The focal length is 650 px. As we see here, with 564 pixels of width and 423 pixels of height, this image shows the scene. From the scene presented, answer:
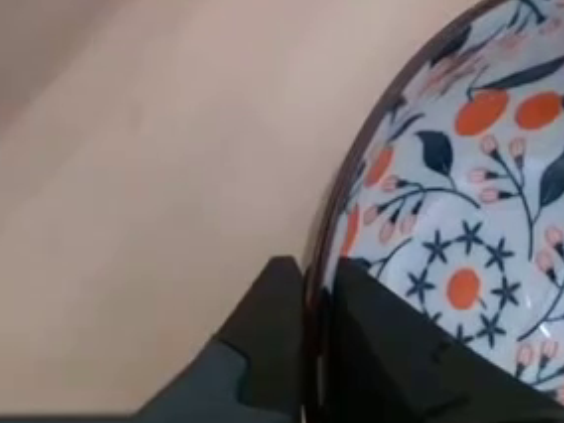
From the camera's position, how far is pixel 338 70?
0.23 meters

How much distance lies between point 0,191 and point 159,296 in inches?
2.02

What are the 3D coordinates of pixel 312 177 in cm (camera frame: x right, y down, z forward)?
(1.0, -1.1, 21.3)

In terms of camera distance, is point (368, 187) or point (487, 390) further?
point (368, 187)

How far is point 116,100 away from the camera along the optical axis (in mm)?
187

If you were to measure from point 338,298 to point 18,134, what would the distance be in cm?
11.9

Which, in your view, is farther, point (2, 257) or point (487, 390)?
point (2, 257)

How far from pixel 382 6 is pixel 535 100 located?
113 millimetres

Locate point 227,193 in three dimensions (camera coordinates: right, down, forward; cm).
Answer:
(-1.7, -0.6, 19.7)

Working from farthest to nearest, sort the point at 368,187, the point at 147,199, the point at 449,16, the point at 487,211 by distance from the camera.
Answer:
the point at 449,16 > the point at 147,199 > the point at 487,211 > the point at 368,187

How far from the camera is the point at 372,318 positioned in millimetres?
82

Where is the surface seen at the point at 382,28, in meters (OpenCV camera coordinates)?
(0.038, -0.070, 0.243)

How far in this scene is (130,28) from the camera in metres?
0.19

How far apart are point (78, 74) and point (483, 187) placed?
116 millimetres

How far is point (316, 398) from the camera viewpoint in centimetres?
9.7

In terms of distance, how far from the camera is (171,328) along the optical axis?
18.0cm

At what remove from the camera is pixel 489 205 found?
15.3cm

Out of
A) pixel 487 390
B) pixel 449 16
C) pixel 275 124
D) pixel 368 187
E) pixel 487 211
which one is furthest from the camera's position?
pixel 449 16

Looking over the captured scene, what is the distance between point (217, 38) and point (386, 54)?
69 millimetres

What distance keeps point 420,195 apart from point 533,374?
2.10 inches

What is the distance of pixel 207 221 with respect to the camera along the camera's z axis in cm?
19.2

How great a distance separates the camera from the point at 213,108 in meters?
0.20

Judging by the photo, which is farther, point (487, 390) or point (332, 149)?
point (332, 149)
